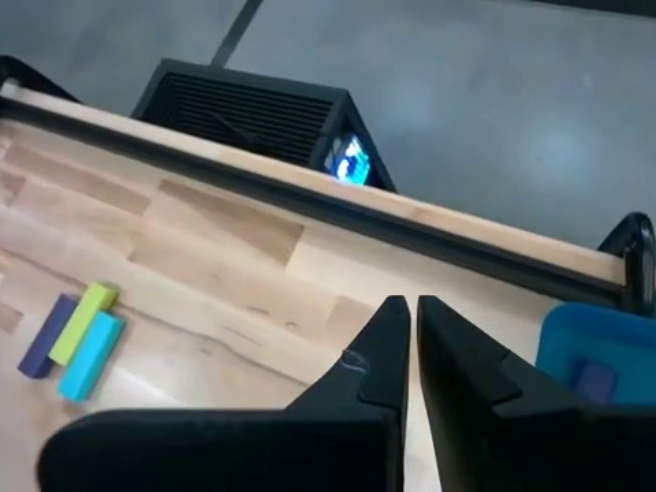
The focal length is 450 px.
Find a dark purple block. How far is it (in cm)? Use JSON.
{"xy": [34, 366], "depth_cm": 39.9}
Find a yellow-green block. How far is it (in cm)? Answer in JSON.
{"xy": [99, 298], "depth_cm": 40.5}
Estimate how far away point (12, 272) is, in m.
0.460
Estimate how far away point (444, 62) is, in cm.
142.6
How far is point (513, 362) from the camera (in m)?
0.072
